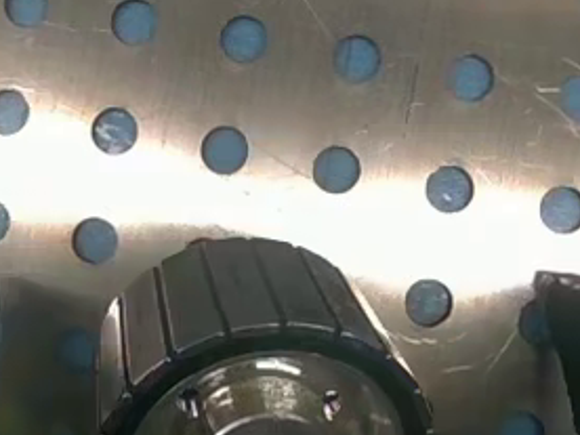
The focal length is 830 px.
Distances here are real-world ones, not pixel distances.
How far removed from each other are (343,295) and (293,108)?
0.108 feet

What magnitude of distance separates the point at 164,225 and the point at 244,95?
0.02 meters

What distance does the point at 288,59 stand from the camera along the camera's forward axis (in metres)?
0.12

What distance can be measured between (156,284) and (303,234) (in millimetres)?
27

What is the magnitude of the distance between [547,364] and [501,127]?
3.3 cm

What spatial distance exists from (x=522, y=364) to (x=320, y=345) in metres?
0.04

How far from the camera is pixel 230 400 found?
85 mm

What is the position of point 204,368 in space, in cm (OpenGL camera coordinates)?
(-0.9, -1.5, -8.4)

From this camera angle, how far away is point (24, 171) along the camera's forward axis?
0.11 meters

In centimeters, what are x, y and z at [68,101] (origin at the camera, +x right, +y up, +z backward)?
(-3.1, 1.6, -11.4)

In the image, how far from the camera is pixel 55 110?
0.373ft

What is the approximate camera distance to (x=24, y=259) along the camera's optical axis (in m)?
0.11

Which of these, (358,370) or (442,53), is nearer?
(358,370)

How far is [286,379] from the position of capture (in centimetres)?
8.6

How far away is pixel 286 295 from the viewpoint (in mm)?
92

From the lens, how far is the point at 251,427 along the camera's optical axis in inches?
3.34

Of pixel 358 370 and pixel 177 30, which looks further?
pixel 177 30

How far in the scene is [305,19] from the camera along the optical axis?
0.387 ft

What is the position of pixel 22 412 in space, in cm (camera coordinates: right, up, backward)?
(-3.7, -2.7, -11.1)
